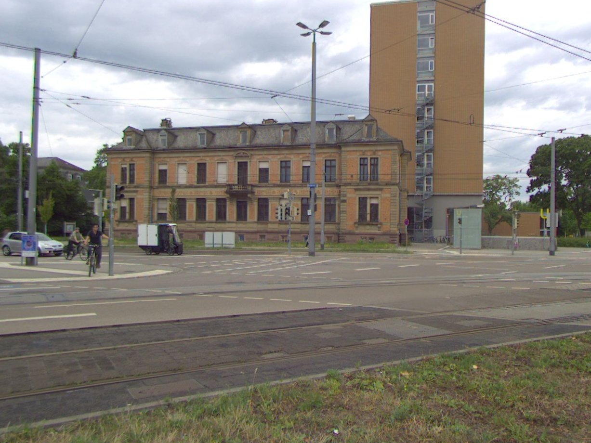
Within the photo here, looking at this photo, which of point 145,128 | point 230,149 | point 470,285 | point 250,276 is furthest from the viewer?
point 145,128

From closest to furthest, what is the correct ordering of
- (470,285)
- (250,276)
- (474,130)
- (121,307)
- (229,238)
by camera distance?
(121,307)
(470,285)
(250,276)
(229,238)
(474,130)

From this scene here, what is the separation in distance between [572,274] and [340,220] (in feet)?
113

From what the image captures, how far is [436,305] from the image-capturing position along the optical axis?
960 centimetres

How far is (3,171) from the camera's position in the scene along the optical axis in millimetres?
62123

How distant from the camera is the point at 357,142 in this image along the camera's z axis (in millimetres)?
51320

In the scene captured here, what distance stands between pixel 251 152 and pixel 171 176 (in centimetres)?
1052

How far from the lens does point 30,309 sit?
28.5ft

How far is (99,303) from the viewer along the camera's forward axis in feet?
31.0

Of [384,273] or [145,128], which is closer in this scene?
[384,273]

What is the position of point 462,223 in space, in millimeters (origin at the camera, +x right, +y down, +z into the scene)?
(17989, 213, 51156)

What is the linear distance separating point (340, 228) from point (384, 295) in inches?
1604

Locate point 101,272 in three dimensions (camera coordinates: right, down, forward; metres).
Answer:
(-6.78, 1.72, 16.60)

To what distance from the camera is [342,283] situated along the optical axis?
44.6ft

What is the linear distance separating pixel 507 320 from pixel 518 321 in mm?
228

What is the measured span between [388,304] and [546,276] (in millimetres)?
9780

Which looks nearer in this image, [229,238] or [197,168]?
[229,238]

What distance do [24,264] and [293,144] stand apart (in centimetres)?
3804

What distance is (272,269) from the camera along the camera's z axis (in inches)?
716

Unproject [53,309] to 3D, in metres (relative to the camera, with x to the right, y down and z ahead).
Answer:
(-4.42, 1.54, 8.67)

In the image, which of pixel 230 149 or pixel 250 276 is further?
pixel 230 149

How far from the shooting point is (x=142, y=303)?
9551 millimetres

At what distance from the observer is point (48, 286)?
12.2m
